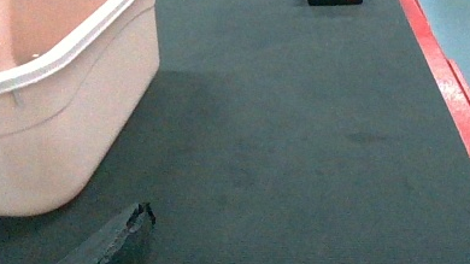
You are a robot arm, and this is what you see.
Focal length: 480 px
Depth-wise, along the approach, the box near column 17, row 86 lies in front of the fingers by 194 mm.
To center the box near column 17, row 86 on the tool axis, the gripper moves 194 mm left and 71 mm down.
